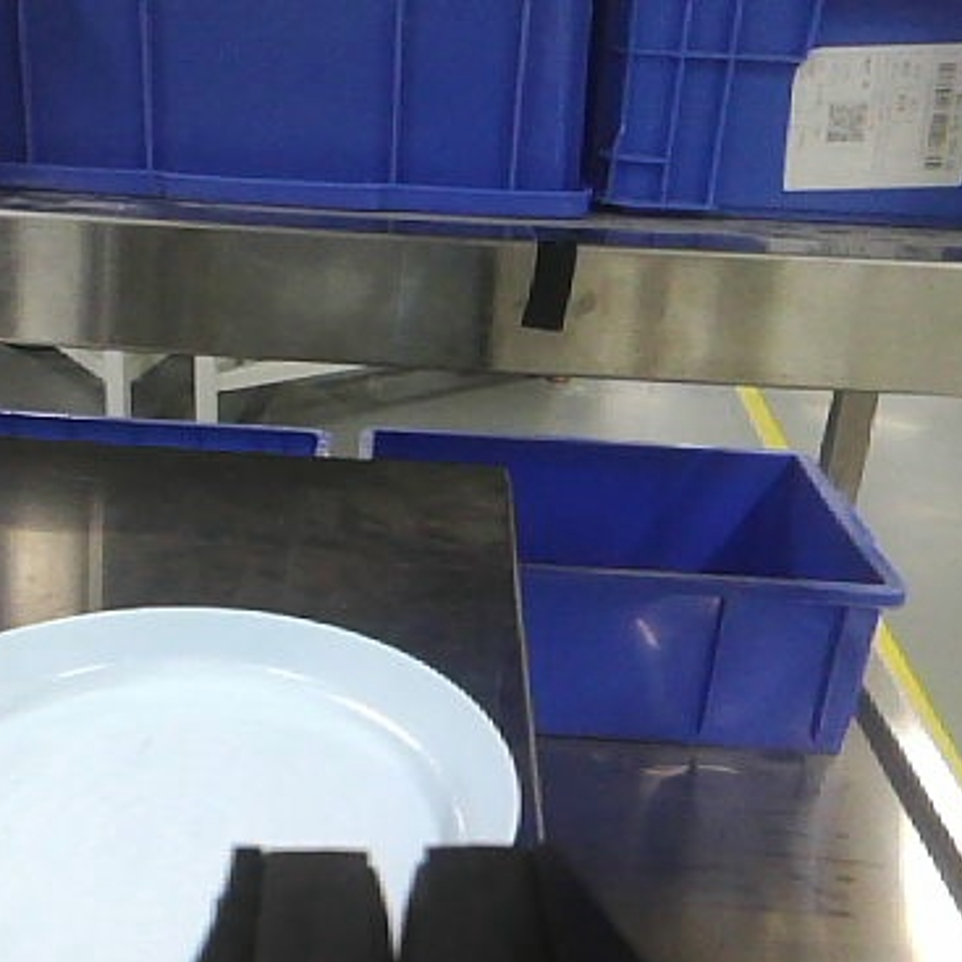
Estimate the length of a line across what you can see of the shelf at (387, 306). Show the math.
Actual span ≈ 5.7 cm
Opposite edges: (384, 362), (391, 234)
Apparent span = √((391 - 384)² + (362 - 234)²) = 128 px
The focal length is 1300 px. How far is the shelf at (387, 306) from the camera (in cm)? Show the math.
Depth = focal length · actual span / apparent span = 1300 · 5.7 / 128 = 57.9 cm
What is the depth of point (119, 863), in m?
0.340
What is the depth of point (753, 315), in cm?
57.1
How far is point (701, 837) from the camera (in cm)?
103.6
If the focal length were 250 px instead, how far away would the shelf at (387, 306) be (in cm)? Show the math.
Depth = focal length · actual span / apparent span = 250 · 5.7 / 128 = 11.1 cm
